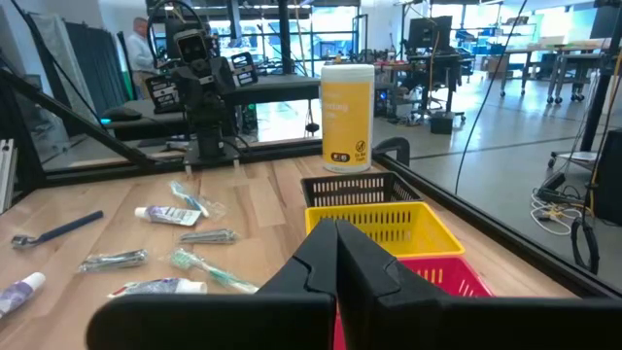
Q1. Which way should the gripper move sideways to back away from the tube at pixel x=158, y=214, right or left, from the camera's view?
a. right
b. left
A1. a

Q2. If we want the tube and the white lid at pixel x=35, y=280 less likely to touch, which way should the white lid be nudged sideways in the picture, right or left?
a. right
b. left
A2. b

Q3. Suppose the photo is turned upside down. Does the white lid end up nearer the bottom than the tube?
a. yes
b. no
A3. b

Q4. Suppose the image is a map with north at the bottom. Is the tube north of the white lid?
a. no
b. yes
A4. a

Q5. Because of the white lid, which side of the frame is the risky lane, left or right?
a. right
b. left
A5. b

